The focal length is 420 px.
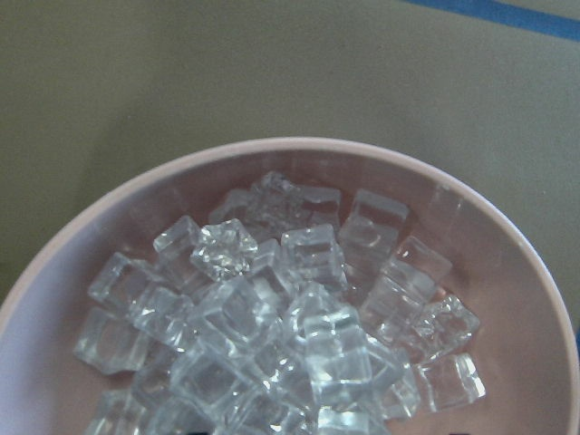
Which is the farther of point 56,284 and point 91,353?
point 91,353

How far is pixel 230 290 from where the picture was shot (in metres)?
0.16

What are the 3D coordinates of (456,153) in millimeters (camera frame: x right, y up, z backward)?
(89, 34, -226)

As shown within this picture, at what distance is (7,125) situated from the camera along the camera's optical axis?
0.669ft

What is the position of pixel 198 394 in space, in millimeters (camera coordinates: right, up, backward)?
(-37, -71, -166)

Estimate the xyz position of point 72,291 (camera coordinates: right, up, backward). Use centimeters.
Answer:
(-8.1, -2.8, -15.5)

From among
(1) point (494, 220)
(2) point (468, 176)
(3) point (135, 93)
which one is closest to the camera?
(1) point (494, 220)

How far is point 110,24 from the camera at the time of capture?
0.656 feet

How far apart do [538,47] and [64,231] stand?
0.781 ft

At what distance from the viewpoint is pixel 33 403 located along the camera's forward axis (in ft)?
0.49

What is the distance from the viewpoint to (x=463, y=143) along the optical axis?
225 millimetres

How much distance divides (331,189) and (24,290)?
0.11 meters

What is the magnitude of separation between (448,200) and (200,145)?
12.7 centimetres

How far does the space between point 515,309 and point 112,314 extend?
0.16 m

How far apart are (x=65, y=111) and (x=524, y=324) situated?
8.81 inches

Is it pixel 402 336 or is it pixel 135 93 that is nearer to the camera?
pixel 402 336

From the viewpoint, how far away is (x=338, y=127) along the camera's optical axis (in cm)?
21.8

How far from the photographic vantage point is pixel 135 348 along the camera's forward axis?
0.585 ft

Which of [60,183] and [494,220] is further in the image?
[60,183]

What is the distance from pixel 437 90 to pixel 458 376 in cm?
14.1

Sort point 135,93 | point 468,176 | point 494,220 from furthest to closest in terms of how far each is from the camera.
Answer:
1. point 468,176
2. point 135,93
3. point 494,220

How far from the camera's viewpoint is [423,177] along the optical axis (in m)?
0.13

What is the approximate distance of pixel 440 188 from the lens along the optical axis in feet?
0.43
